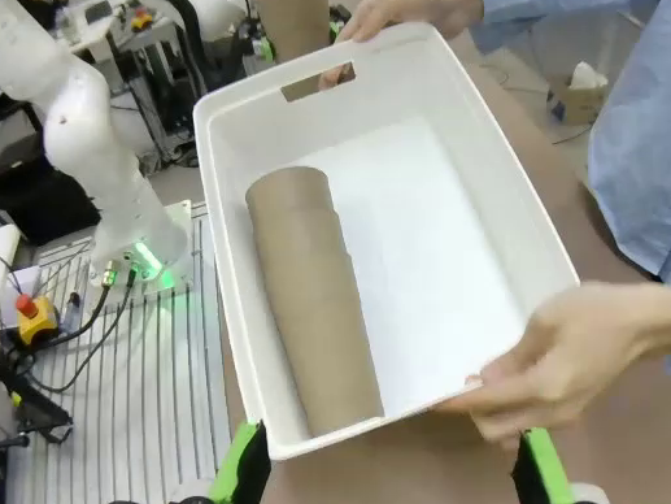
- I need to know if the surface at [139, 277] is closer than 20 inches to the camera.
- no
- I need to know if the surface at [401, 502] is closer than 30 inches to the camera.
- yes
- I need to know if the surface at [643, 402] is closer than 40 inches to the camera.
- yes
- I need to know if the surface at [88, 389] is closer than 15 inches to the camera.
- no
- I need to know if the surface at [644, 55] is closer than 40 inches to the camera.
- yes
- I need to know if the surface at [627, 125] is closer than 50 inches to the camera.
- yes
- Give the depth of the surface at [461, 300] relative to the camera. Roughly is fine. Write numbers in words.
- seventeen inches
